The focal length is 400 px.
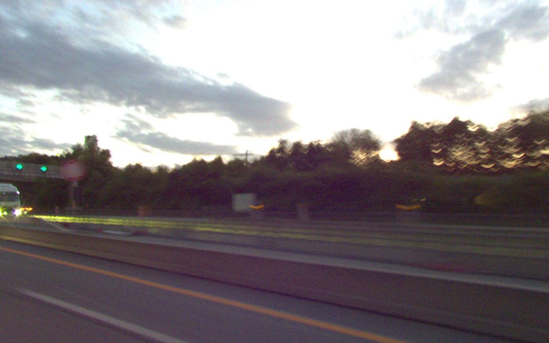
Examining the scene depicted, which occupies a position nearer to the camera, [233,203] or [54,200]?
[233,203]

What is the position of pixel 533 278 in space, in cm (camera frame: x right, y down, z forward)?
(496, 200, 767)

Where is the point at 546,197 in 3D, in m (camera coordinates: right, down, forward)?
(18.40, 1.70, 27.36)

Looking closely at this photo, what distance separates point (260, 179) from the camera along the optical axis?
46.0 metres

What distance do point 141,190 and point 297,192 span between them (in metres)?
28.5

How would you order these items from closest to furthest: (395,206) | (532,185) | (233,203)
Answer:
(532,185), (395,206), (233,203)

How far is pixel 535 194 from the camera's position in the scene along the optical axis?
27.7 m

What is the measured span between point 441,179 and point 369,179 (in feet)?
20.6

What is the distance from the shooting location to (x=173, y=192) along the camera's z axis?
53236mm

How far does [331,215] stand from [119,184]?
154 ft

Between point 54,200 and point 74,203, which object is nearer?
point 74,203

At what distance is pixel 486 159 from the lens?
145 feet

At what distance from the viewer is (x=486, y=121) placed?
48.5 metres

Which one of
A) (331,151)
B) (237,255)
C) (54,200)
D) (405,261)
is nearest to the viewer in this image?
(405,261)

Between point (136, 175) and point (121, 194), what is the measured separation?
4.07m

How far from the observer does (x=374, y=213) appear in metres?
33.3

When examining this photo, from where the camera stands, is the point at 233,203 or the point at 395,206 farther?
the point at 233,203

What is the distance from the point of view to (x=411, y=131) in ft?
166

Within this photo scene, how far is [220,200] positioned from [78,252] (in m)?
37.2

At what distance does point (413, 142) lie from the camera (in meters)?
49.1

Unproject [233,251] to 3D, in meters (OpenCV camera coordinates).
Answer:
(-1.23, 2.37, 12.04)

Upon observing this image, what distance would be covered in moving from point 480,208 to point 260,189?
23.2m

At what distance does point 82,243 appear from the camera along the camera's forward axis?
10.9m
